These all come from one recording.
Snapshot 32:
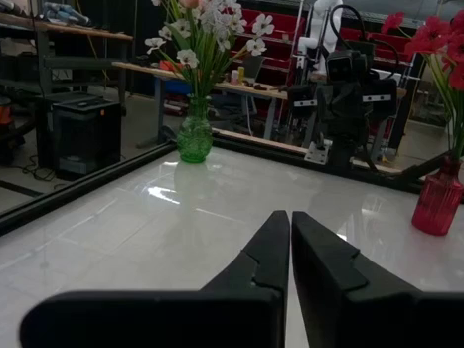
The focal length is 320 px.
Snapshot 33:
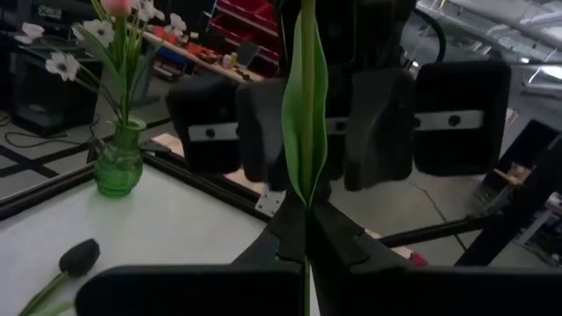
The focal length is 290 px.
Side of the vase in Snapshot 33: left.
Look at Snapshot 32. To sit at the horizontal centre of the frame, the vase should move left.
